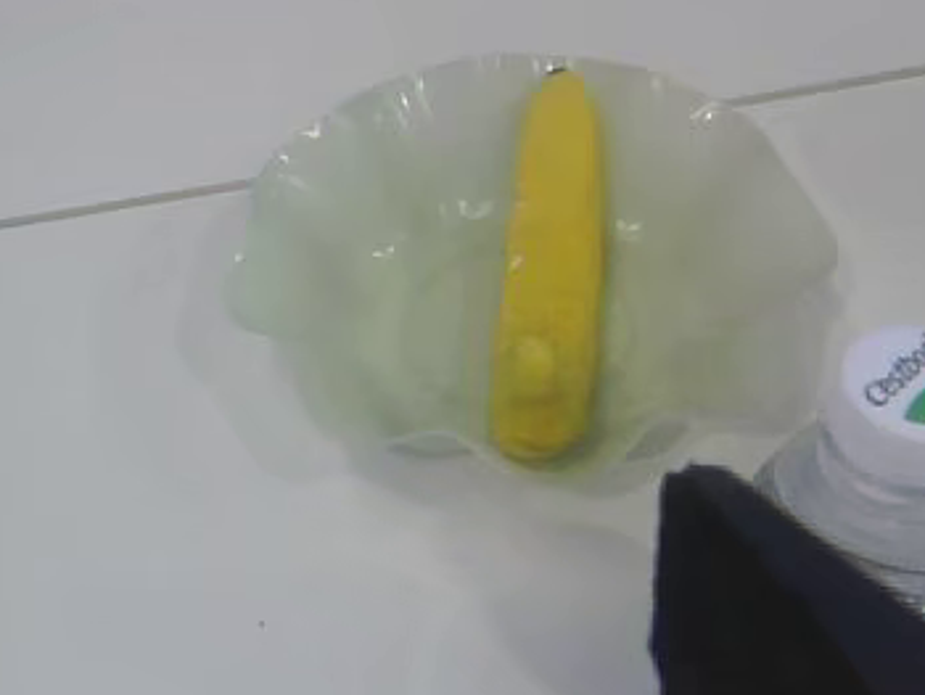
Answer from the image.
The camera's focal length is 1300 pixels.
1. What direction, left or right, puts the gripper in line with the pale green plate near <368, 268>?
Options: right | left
right
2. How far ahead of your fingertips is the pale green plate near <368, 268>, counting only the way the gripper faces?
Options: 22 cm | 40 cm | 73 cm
40 cm
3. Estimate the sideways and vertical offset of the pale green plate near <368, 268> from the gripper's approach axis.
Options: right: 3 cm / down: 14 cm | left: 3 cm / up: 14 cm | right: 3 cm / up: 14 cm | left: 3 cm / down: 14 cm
right: 3 cm / down: 14 cm
